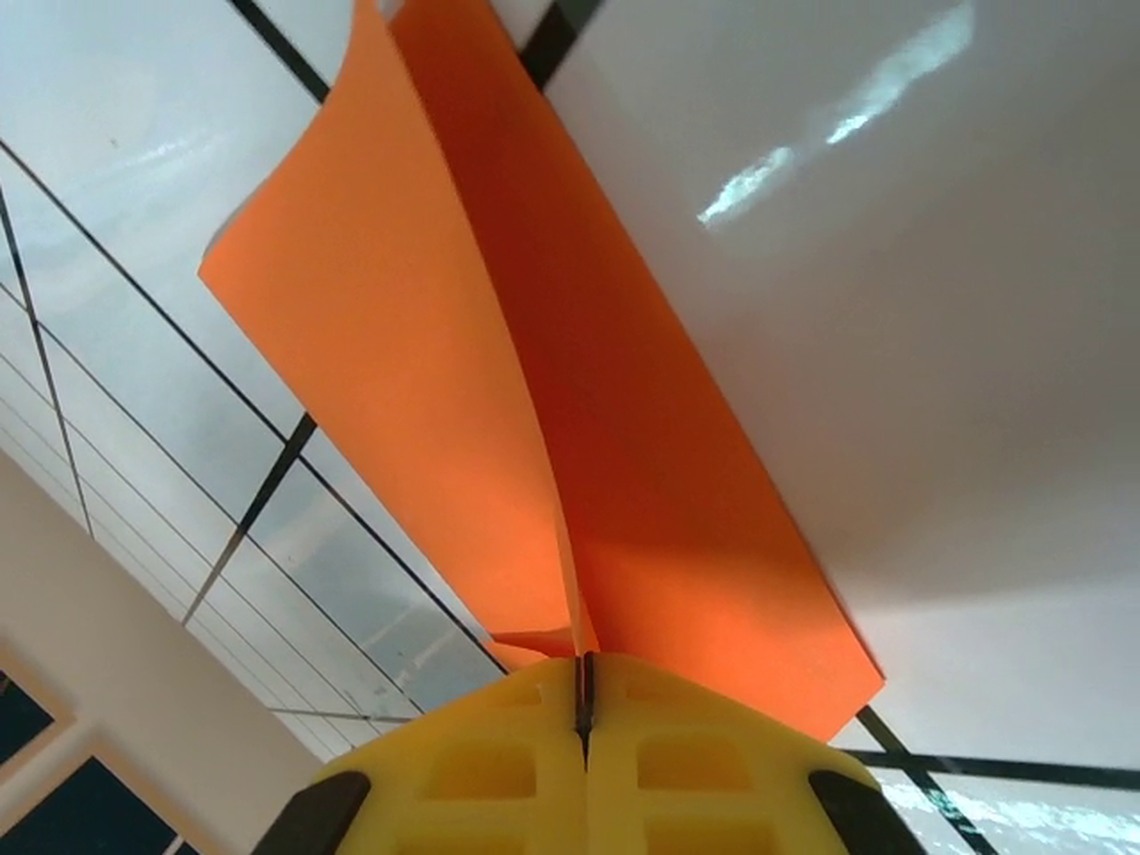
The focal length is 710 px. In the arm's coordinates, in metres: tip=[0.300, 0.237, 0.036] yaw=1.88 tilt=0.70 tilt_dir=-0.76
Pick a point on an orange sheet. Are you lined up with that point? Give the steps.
Orange sheet: at (695, 570)
Going straight down, the gripper lands at: (659, 593)
Gap right in the picture ≈ 0.005 m
Gap up in the picture ≈ 0.008 m
Picture right, in the arm's axes = (cos(yaw), sin(yaw)) = (cos(1.88), sin(1.88)) = (-0.304, 0.953)
Picture up, in the arm's axes = (-sin(yaw), cos(yaw)) = (-0.953, -0.304)
Move = gap right × picture right + gap up × picture up = 0.005 × (-0.304, 0.953) + 0.008 × (-0.953, -0.304) = (-0.009, 0.002) m
Goal = tip + move = (0.300, 0.237) + (-0.009, 0.002) = (0.291, 0.239) m
Length of the move = √((-0.009)² + 0.002²) = 0.009 m
Lined up (within 0.02 m)? 0.009 < 0.02, so yes
